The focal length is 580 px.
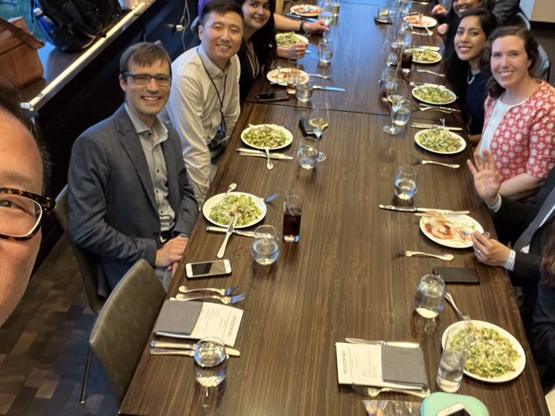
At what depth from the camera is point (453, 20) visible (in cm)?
413

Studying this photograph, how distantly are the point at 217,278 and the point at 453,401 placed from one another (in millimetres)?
801

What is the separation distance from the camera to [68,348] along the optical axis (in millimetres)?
2759

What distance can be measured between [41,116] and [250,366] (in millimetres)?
2237

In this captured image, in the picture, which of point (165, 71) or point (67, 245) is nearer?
point (165, 71)

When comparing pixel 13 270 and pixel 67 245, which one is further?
pixel 67 245

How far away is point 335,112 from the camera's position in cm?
303

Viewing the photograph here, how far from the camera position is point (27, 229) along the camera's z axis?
90 cm

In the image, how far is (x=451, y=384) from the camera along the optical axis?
5.12 feet

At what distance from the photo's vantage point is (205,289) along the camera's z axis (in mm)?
1836

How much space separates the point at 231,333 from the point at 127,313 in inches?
13.1

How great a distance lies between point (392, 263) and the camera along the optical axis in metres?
2.00

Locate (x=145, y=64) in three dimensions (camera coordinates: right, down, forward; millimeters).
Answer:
(-506, -553, 2239)

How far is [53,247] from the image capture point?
132 inches

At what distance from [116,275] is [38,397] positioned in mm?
623

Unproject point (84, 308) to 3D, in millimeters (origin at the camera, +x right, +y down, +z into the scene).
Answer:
(-951, 495, 2975)

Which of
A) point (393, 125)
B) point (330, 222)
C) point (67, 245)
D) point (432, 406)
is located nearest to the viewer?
point (432, 406)

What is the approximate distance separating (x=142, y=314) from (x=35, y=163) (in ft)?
3.26

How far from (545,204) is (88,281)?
1867mm

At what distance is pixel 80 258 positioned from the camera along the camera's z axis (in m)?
2.29

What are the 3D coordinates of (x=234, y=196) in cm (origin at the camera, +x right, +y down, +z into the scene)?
(-16, -5, 224)

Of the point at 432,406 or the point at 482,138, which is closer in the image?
the point at 432,406

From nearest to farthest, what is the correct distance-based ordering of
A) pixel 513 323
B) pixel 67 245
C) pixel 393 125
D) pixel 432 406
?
pixel 432 406
pixel 513 323
pixel 393 125
pixel 67 245
